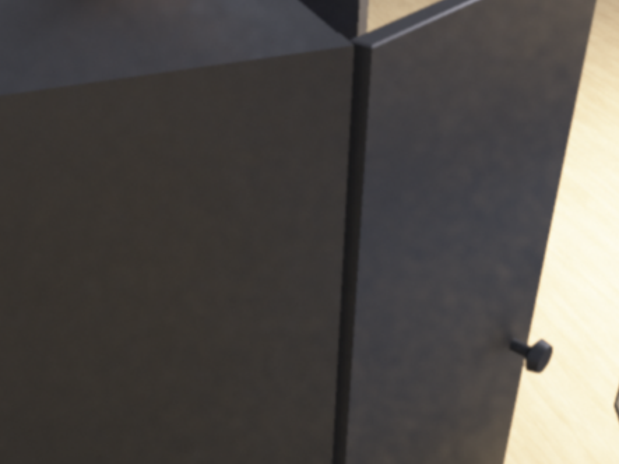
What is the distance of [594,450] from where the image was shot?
1062 mm

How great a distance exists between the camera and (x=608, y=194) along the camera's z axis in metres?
1.560

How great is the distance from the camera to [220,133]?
438 millimetres

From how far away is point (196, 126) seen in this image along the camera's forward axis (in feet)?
1.415

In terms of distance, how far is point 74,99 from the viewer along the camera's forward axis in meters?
0.403

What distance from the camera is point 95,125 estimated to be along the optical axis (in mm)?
412

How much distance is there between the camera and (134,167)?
43.0 centimetres

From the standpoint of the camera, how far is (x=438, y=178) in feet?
1.772
